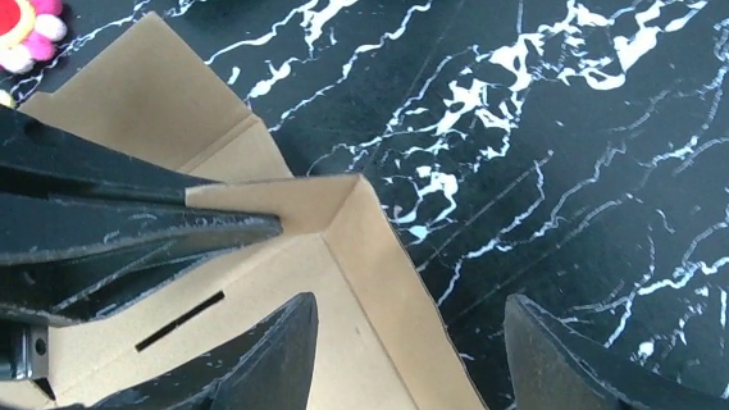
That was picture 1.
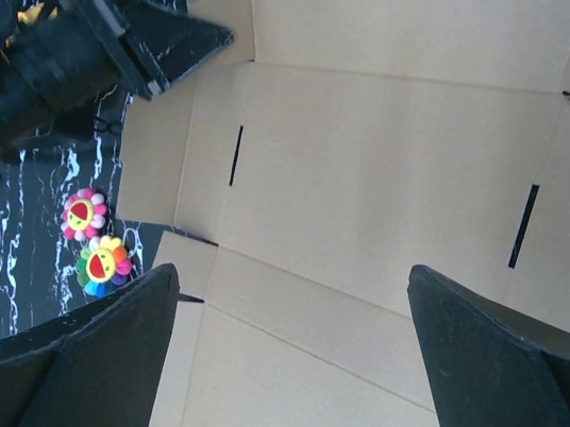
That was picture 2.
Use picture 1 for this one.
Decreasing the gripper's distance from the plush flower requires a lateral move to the left.
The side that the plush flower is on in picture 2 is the left.
